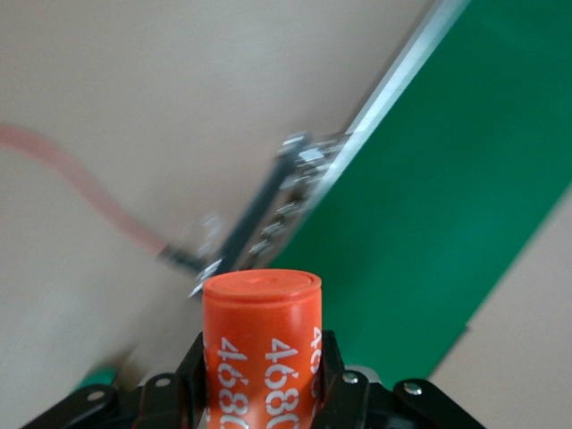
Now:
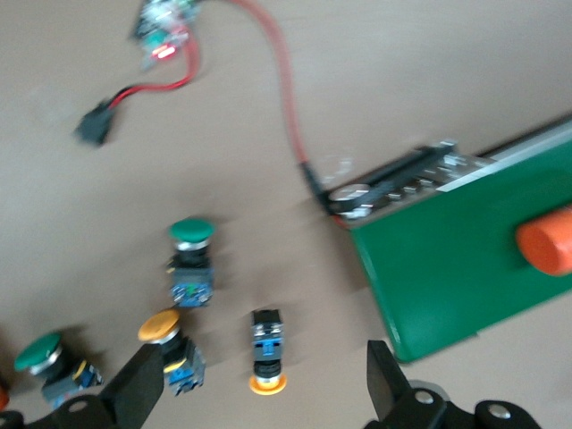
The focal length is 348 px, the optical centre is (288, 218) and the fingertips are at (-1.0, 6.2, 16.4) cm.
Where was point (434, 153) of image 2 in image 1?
[288, 159]
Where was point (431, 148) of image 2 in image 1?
[282, 155]
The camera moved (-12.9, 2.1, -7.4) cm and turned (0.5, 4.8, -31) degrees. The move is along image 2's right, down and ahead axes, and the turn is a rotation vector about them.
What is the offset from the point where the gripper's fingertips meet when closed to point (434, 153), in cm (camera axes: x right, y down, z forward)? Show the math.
Match in image 1: (288, 159)
Lens distortion: small
With the camera's turn undone = (288, 159) rotated by (-0.5, -4.8, 31) degrees = (290, 163)
Shift in x = 290 - 434 = -144 px
Pixels from centre = 290 - 288 = 2 px
Depth = (focal length * move right - pixels from centre * move ahead) / shift = (348 * (-12.9) - 2 * (-7.4)) / (-144) = (-4489.2 - (-14.8)) / (-144) = -4474.4 / (-144) = 31.1 cm
Right of the camera: about 13.2 cm
Down from the camera: about -5.9 cm
Offset = (right, down, depth) - fingertips = (13.2, -5.9, 31.1) - (-1.0, 6.2, 16.4) = (14.2, -12.1, 14.7) cm
Between the fingers? no
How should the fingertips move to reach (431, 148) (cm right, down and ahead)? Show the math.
Match in image 1: (282, 155)
Lens distortion: small
With the camera's turn undone = (282, 155) rotated by (-0.5, -4.8, 31) degrees = (287, 156)
Shift in x = 287 - 431 = -144 px
Pixels from centre = 287 - 288 = -1 px
Depth = (focal length * move right - pixels from centre * move ahead) / shift = (348 * (-12.9) - (-1) * (-7.4)) / (-144) = (-4489.2 - 7.4) / (-144) = -4496.6 / (-144) = 31.2 cm
Right of the camera = (x - centre x) * depth / focal length = (431 - 288) * 31.2 / 348 = 12.8 cm
Down from the camera = (y - centre y) * depth / focal length = (148 - 218) * 31.2 / 348 = -6.3 cm
Offset = (right, down, depth) - fingertips = (12.8, -6.3, 31.2) - (-1.0, 6.2, 16.4) = (13.8, -12.5, 14.8) cm
Between the fingers? no
